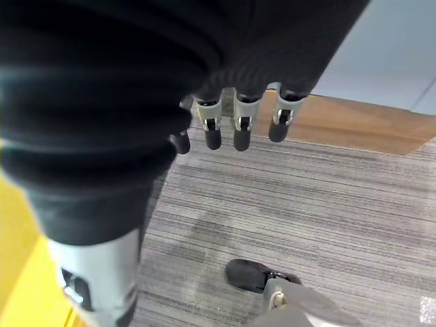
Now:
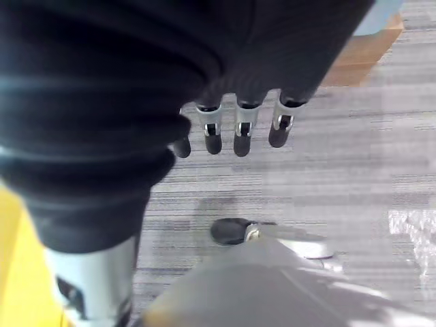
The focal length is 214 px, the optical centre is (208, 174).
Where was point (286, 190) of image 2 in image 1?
[312, 246]
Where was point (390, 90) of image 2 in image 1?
out of view
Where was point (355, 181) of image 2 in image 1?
[389, 255]
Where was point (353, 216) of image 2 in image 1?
[382, 293]
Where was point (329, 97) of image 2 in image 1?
[371, 161]
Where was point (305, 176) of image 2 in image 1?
[335, 237]
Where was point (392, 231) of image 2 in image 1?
[422, 319]
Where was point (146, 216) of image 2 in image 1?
[163, 237]
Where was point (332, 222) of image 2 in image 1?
[358, 294]
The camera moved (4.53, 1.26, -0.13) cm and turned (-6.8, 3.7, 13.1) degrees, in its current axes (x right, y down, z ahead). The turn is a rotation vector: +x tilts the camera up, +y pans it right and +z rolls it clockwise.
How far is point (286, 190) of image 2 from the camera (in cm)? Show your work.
Match in image 1: (312, 246)
Lens distortion: small
With the camera's turn undone = (312, 246) rotated by (6.8, -3.7, -13.1) degrees = (303, 195)
Shift in x = 303 − 286 = 17 px
Pixels from centre = 303 − 208 = 95 px
Depth = (focal length × move right − pixels from centre × move ahead) ÷ shift = (214 × 4.53 − 95 × (-0.13)) ÷ 17 = (969.42 − (-12.35)) ÷ 17 = 981.77 ÷ 17 = 57.8 cm
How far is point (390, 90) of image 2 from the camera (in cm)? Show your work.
Match in image 1: out of view, so can't triangulate
Estimated depth ≈ 62.1 cm
